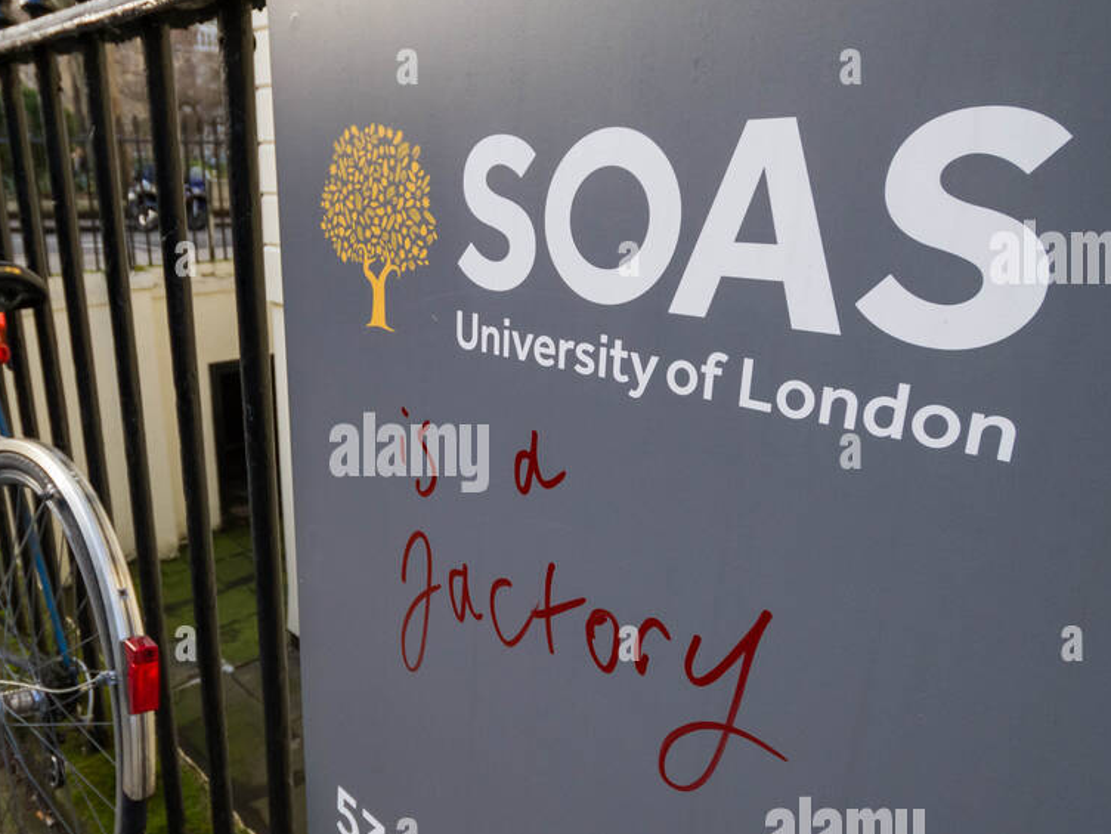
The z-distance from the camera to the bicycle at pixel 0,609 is 184 cm.
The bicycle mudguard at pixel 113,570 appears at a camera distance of 136 cm.
